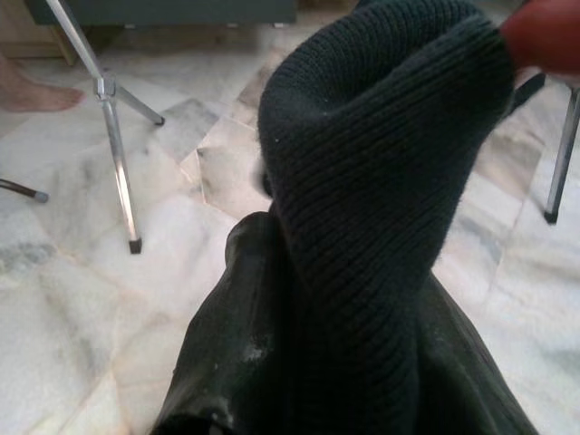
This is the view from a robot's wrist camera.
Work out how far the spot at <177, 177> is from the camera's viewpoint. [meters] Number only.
1.002
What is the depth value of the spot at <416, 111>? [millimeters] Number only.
55
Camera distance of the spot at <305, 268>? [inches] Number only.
2.3
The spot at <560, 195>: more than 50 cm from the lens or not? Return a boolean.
true
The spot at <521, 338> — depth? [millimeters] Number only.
798
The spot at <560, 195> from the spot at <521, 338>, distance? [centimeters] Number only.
40.2
